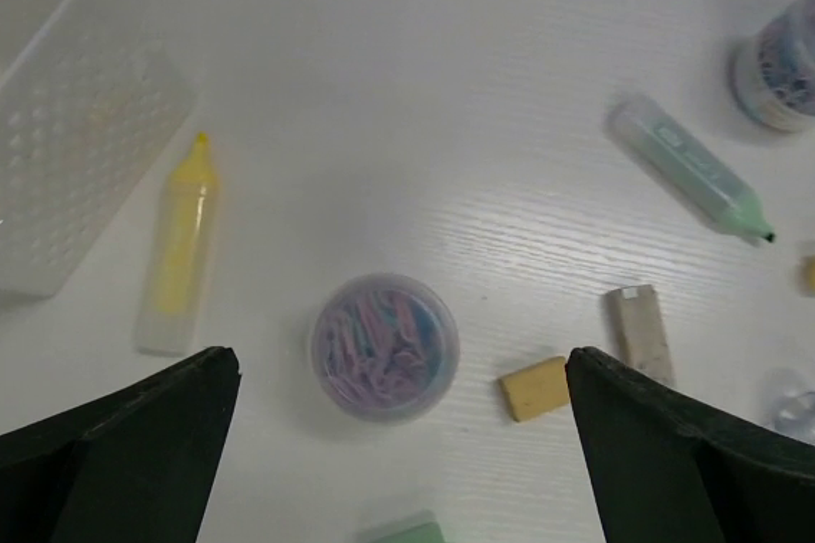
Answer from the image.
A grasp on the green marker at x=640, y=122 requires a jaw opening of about 2 cm.
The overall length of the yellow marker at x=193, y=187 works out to 10 cm.
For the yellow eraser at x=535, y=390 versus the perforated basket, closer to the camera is the perforated basket.
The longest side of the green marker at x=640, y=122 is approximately 10 cm.
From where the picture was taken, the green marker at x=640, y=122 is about 28 cm away.
